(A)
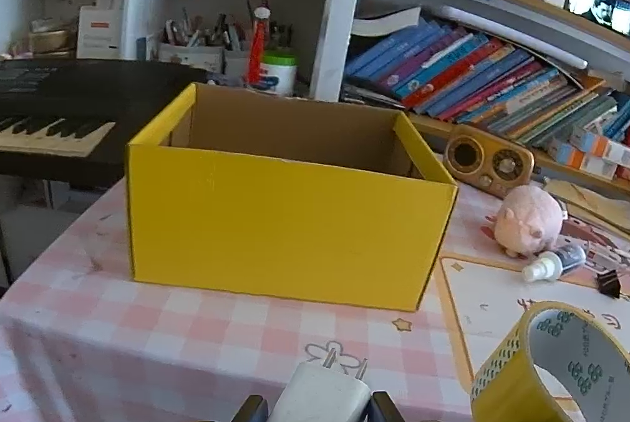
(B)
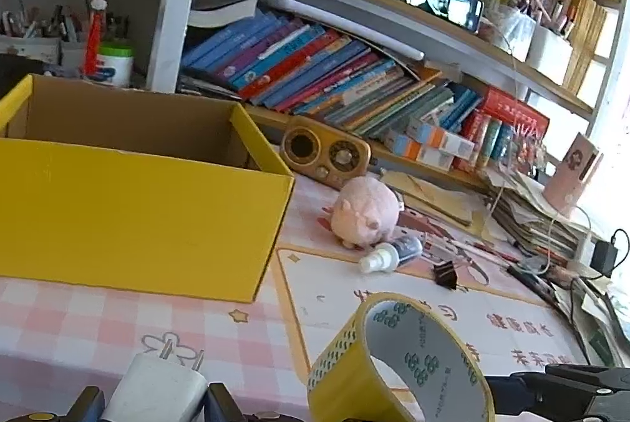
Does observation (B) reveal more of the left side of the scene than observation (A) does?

No

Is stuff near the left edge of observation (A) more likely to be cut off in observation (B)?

Yes

